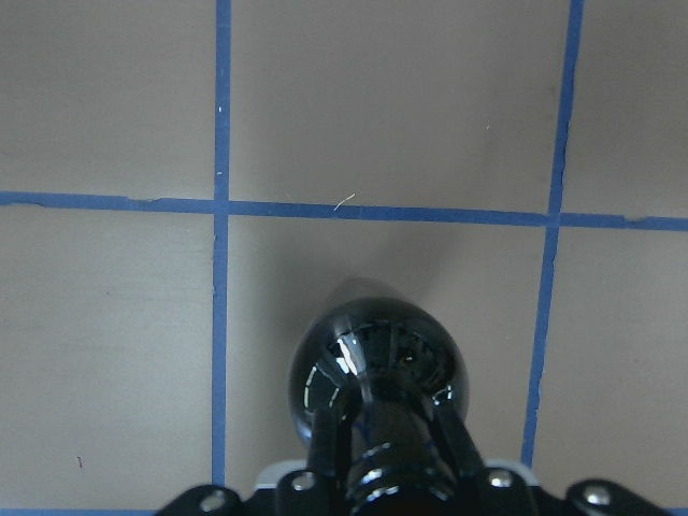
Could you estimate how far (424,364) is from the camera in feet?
0.621

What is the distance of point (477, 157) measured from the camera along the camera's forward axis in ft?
1.167

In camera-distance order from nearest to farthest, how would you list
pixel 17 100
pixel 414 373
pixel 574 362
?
pixel 414 373, pixel 17 100, pixel 574 362

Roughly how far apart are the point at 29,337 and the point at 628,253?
444 millimetres

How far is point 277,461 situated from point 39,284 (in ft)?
0.712

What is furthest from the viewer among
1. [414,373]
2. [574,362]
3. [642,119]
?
[574,362]

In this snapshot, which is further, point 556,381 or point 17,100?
point 556,381

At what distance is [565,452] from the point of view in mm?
394

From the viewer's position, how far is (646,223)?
370 mm

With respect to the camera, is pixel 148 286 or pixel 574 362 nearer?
pixel 148 286

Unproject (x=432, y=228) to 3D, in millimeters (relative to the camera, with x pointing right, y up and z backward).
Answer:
(61, 21, -361)

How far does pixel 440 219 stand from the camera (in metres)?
0.361

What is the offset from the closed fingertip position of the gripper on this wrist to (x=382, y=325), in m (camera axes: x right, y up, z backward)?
(0.001, 0.032, -0.034)

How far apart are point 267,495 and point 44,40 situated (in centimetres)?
34.4

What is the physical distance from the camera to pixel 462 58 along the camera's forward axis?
0.345 metres

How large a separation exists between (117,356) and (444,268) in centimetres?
24.7

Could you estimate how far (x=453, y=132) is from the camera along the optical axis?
35.2cm

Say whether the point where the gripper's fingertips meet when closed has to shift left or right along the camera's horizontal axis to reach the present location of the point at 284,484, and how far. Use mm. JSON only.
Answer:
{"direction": "left", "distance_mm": 26}

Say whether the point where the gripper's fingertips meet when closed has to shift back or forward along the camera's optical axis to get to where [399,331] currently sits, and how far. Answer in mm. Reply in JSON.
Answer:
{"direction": "forward", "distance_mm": 33}

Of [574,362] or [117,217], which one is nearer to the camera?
[117,217]

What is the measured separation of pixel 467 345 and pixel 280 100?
0.224m

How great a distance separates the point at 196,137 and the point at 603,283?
1.038 ft

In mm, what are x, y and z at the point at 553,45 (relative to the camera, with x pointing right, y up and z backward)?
(143, 148, -347)

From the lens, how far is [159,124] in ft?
1.116

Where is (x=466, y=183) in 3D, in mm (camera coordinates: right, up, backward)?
(84, 53, -358)

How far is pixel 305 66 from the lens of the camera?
0.340 meters

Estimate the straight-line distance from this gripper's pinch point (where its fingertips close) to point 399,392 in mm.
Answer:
15
